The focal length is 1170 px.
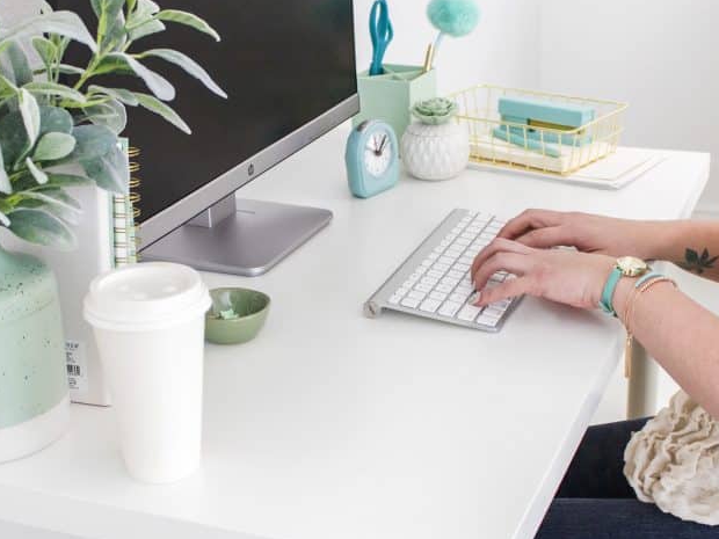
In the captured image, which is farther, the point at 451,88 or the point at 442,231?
the point at 451,88

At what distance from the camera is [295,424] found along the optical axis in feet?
3.14

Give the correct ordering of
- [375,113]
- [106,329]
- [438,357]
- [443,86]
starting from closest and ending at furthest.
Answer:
1. [106,329]
2. [438,357]
3. [375,113]
4. [443,86]

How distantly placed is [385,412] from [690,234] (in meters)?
0.50

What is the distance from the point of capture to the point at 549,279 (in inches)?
44.2

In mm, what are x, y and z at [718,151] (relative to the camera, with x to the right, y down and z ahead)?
(1006, -332, 3311)

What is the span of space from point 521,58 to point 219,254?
2129 mm

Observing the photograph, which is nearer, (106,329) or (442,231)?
(106,329)

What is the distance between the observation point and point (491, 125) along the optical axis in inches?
74.0

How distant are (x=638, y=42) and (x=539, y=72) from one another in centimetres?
29

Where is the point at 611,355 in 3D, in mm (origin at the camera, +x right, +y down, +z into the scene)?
(233, 79, 1084)

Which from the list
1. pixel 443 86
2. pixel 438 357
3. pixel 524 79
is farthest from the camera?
pixel 524 79

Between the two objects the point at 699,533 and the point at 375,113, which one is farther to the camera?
the point at 375,113

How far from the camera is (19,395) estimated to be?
2.86ft

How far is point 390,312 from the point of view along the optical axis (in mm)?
1162

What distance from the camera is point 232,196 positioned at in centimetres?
142

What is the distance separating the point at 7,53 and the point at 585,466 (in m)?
0.84

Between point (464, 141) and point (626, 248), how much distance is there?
0.34m

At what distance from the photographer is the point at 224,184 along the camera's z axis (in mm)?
1219

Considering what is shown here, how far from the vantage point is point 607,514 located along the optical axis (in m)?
1.12

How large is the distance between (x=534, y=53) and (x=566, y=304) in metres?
2.35

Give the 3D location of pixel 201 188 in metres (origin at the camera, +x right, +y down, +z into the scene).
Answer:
(-0.16, -0.08, 1.18)

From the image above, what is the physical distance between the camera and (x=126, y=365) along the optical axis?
0.81 m
